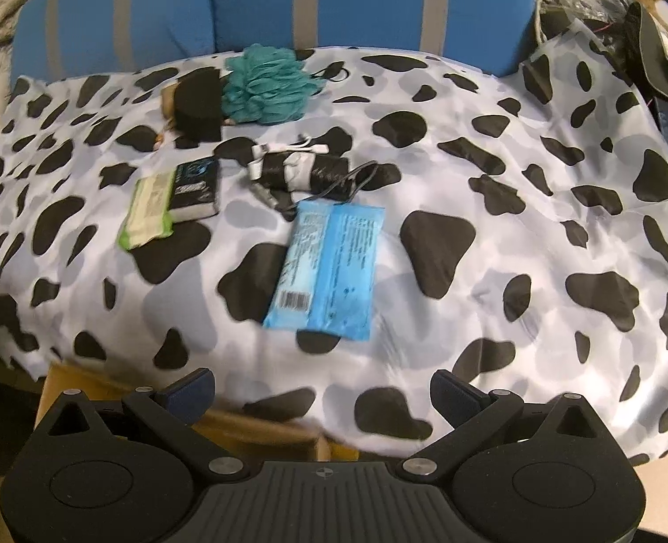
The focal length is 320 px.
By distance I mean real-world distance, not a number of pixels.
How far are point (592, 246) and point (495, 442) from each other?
33.9 centimetres

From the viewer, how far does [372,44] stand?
48.4 centimetres

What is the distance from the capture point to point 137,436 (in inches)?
2.76

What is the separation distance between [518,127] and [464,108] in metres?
0.085

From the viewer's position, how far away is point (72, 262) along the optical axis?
0.280 meters

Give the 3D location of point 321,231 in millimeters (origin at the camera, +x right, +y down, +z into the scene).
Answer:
(-10, -34, 282)

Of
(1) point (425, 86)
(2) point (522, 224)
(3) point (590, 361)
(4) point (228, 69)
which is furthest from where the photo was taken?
(1) point (425, 86)

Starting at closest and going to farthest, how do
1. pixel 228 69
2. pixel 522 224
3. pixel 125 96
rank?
pixel 522 224, pixel 228 69, pixel 125 96

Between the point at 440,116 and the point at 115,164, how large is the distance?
1.451ft

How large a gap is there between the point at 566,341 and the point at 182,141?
0.499 metres

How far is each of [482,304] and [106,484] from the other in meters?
0.274

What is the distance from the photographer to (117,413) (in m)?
0.071

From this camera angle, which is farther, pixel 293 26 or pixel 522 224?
pixel 293 26

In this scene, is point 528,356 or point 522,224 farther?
point 522,224

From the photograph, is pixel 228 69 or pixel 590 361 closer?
pixel 590 361

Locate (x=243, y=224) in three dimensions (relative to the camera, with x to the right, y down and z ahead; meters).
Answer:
(-0.085, -0.045, 0.303)

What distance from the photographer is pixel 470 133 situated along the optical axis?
0.378 m

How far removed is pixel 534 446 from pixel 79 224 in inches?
17.36

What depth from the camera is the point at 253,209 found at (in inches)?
12.37

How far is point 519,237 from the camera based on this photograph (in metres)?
0.286

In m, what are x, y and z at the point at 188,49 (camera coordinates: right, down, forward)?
(-0.281, -0.446, 0.500)

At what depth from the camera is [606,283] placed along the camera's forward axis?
0.258m

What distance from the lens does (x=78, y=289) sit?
268 millimetres
